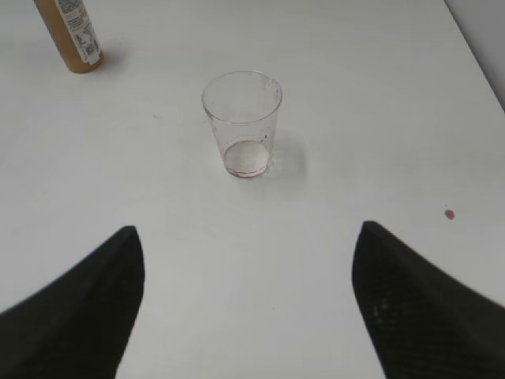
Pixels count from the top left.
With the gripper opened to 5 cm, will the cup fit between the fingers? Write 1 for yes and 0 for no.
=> 0
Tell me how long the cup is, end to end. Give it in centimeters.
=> 10.2 cm.
